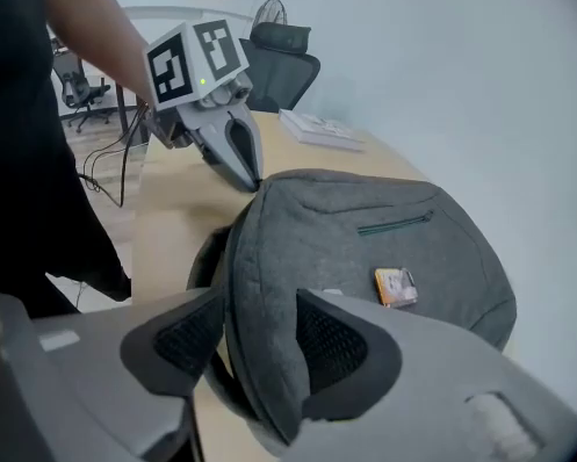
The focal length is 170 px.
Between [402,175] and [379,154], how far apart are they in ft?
0.391

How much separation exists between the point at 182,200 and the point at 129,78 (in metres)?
0.170

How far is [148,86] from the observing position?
0.110m

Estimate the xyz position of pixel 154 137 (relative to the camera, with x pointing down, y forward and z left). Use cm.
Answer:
(-19.2, 26.9, 27.8)

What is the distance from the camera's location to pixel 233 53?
0.375 feet

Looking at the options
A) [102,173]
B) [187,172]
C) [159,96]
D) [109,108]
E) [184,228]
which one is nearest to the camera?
[159,96]

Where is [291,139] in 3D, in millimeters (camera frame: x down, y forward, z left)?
(-238, 425, -15)

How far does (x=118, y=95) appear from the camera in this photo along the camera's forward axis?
0.799 meters

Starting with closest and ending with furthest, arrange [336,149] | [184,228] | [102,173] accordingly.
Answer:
[184,228]
[336,149]
[102,173]

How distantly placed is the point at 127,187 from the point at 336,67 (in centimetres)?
167.7

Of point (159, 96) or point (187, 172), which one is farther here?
point (187, 172)

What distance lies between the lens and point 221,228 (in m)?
0.195

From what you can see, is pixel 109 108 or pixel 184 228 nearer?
pixel 184 228

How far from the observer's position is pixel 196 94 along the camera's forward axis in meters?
0.101

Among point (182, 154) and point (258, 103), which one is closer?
point (182, 154)

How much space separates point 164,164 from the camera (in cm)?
23.4

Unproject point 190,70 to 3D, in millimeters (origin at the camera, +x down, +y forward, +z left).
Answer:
(-122, 87, 71)

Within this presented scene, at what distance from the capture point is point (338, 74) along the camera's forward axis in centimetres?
85.6

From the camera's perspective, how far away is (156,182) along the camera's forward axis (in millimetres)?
207

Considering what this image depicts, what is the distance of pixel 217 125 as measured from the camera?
0.154 meters

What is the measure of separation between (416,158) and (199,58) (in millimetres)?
930

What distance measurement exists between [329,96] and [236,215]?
1205mm

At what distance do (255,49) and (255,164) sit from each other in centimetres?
97.0
